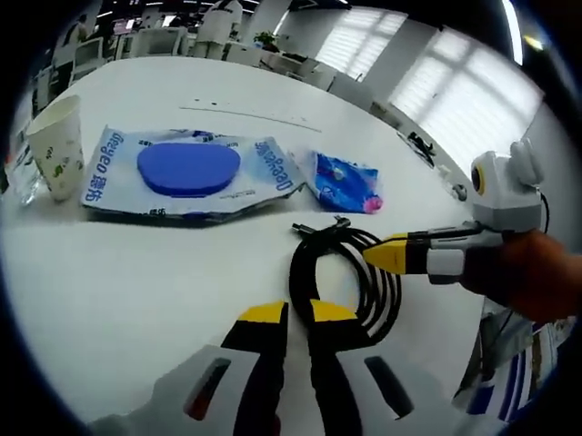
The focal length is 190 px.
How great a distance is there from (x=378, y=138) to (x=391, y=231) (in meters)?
0.52

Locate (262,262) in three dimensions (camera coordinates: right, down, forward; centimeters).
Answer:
(-2.8, 3.6, 14.7)

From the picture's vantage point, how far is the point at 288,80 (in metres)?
0.69

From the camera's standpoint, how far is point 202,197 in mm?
148

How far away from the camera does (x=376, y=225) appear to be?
254 mm

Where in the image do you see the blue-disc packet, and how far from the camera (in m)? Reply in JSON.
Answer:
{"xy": [186, 173], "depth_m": 0.148}

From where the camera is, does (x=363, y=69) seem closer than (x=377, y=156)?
No

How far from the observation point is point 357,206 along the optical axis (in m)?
0.25

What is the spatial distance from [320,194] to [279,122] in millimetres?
203

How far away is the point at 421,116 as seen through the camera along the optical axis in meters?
1.88

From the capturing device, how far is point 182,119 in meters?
0.21

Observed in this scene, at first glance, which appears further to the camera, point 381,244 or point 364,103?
point 364,103

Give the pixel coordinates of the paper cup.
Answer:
[56,143]

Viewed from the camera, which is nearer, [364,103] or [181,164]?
[181,164]

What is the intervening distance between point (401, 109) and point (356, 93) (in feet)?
3.92

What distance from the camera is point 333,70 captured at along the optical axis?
301.6 cm

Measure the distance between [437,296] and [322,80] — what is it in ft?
11.44

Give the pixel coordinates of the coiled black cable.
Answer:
(350, 277)

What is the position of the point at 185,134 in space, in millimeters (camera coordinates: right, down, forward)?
(-133, -97, 185)

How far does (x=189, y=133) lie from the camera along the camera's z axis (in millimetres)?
189
